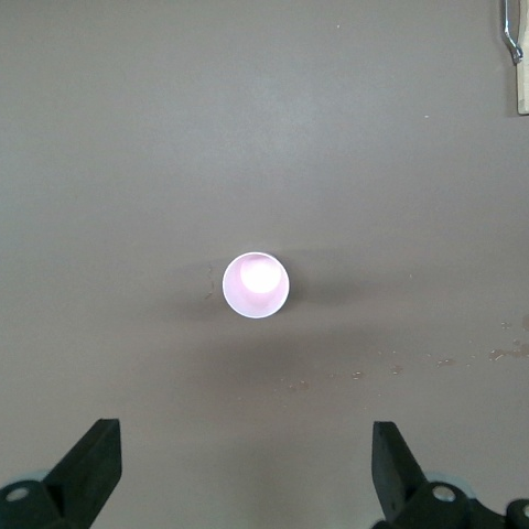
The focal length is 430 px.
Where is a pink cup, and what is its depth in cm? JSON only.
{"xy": [256, 280], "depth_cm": 55.9}
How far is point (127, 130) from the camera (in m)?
0.537
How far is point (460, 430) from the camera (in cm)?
59.7
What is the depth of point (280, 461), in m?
0.612
